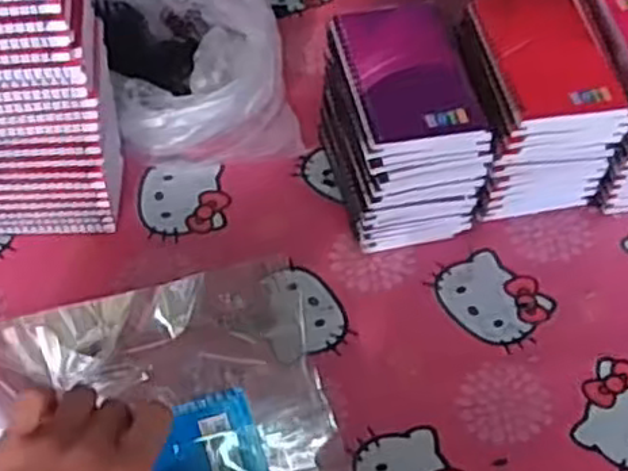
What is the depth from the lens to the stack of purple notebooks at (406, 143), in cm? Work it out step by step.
Opposite edges: (406, 4), (406, 247)
Real span across the line of sight ≈ 18.8 cm
Apparent span = 247 - 4 = 243 px
Focal length ≈ 860 px
Depth = focal length · real span / apparent span = 860 · 18.8 / 243 = 66.5 cm
